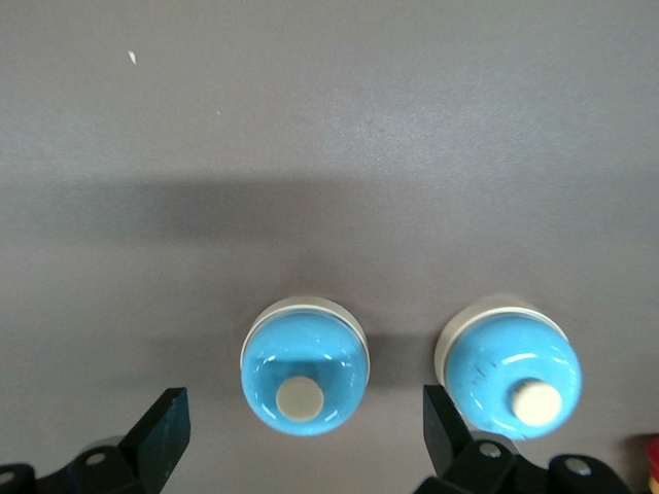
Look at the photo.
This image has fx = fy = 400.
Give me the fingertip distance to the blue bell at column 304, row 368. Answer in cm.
1 cm.

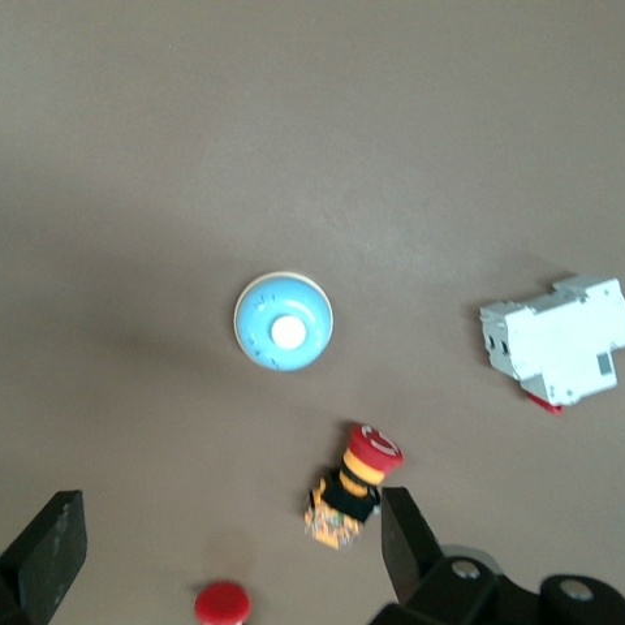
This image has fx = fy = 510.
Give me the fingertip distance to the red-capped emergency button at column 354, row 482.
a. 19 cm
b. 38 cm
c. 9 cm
a

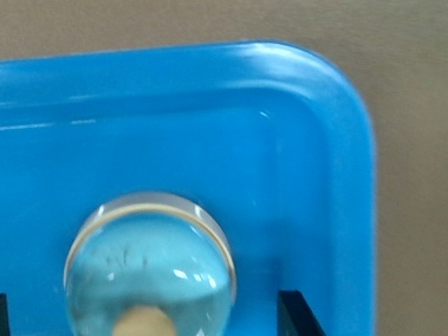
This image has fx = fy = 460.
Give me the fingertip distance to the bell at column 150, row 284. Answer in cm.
2 cm.

